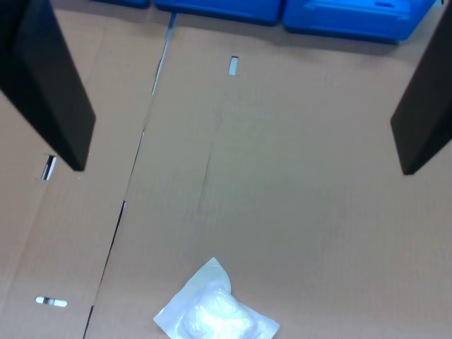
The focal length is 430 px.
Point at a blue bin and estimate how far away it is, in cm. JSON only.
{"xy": [380, 19], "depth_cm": 48.9}
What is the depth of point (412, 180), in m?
0.450
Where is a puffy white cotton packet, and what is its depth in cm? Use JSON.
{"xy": [205, 311], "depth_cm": 35.1}
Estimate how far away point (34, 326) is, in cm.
36.9
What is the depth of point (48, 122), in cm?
9.5
